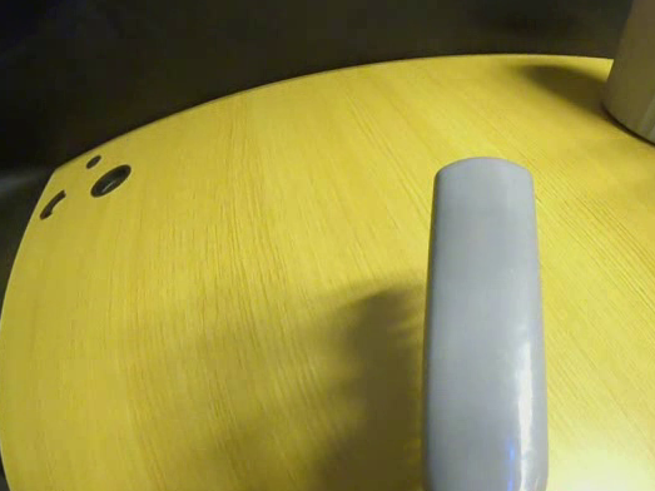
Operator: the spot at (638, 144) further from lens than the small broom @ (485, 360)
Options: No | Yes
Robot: Yes
